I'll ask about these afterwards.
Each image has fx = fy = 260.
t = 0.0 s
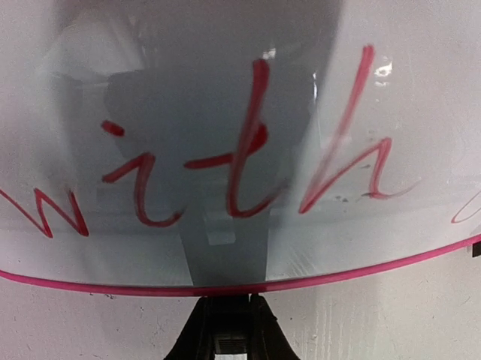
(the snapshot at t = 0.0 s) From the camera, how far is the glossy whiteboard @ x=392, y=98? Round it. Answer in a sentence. The depth is 0.04 m.
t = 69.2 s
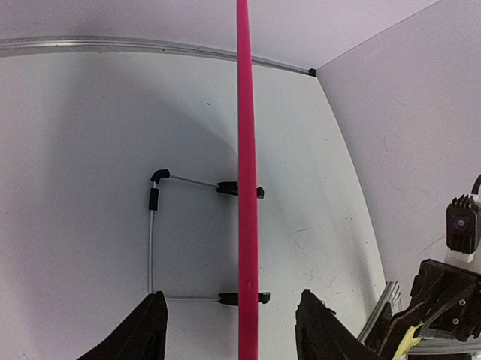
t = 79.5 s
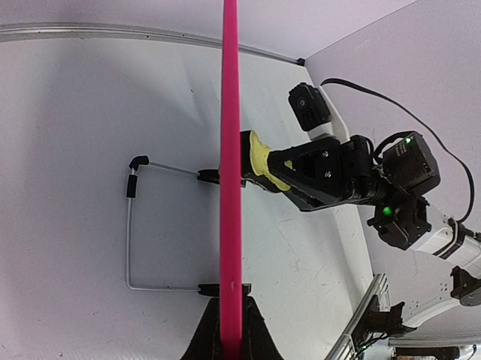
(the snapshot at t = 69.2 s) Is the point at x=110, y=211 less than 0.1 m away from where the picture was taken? No
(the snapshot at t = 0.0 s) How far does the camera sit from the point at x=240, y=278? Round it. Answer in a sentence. The depth is 0.07 m.
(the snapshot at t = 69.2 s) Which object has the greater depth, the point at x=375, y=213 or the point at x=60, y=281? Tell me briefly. the point at x=375, y=213
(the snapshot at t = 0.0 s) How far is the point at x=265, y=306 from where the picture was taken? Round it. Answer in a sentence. Its depth is about 0.08 m.
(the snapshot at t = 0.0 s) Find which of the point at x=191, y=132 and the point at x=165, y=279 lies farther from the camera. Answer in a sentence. The point at x=165, y=279 is further.
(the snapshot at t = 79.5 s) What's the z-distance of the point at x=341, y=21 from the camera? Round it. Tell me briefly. Somewhere near 0.54 m.
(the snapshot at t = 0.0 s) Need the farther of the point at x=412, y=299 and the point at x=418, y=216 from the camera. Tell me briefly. the point at x=412, y=299
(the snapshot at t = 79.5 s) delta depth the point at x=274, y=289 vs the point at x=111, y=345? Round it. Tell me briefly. Estimated 0.18 m.
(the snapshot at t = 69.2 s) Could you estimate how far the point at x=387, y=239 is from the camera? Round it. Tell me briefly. About 0.69 m.
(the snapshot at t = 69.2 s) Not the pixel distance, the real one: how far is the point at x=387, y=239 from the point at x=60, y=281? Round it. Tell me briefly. Somewhere around 0.82 m.
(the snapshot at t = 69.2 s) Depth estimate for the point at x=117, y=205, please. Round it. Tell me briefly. Somewhere near 0.27 m.
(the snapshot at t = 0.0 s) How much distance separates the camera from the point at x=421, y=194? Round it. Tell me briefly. Roughly 0.06 m from the viewpoint.
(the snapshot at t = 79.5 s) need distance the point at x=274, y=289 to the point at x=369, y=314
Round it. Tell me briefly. Around 0.41 m, point to point.
